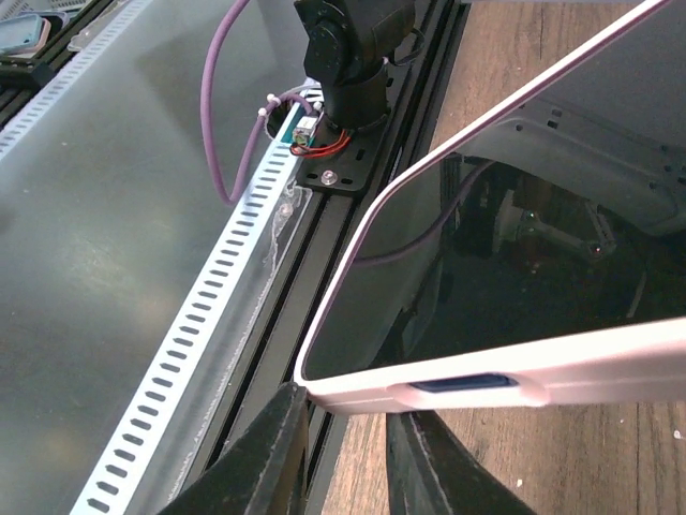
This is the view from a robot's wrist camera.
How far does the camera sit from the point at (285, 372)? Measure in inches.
12.4 in

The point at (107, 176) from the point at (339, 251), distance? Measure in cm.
28.6 cm

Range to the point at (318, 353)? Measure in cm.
9.6 cm

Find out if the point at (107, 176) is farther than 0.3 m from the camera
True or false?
true

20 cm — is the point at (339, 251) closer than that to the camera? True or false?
false

